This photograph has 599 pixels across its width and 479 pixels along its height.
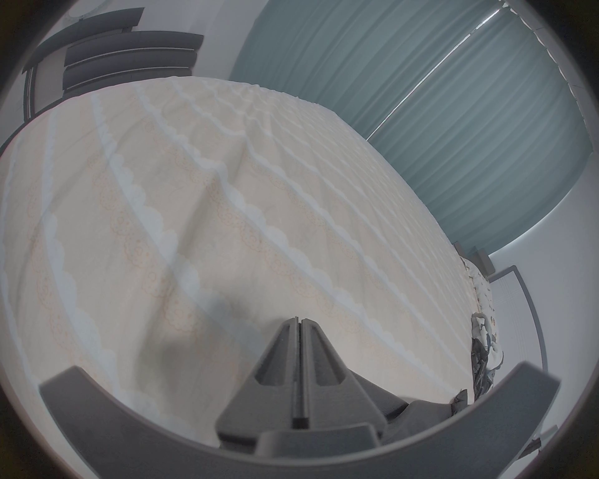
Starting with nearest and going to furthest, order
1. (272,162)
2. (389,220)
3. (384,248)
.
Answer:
1. (272,162)
2. (384,248)
3. (389,220)

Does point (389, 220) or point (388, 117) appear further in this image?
point (388, 117)

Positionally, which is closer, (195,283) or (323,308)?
(195,283)

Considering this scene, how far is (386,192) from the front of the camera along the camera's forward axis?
0.437 meters

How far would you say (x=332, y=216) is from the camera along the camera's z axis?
0.209m

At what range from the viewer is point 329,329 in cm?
12.6

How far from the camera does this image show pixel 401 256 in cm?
27.3

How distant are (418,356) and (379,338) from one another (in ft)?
0.342

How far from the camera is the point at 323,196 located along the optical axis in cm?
22.4

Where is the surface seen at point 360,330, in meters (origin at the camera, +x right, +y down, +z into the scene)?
(0.060, 0.089, 0.141)

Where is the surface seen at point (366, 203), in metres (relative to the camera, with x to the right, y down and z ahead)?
(0.132, -0.070, 0.297)

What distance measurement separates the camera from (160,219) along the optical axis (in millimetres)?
94

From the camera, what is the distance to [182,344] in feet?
0.231

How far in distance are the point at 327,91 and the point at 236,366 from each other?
174.3 cm

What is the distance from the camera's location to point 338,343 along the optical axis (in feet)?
0.404

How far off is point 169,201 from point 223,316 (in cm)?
9.7

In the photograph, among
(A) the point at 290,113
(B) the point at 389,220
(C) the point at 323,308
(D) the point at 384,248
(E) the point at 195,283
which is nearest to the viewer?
(E) the point at 195,283

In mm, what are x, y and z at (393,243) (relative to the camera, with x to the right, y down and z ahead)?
(176, 7, 276)

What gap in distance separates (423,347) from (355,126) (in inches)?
61.08

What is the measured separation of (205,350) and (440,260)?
26.66 inches

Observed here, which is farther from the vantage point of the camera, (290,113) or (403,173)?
(403,173)

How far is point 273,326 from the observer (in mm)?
106

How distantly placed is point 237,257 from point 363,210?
0.234 metres
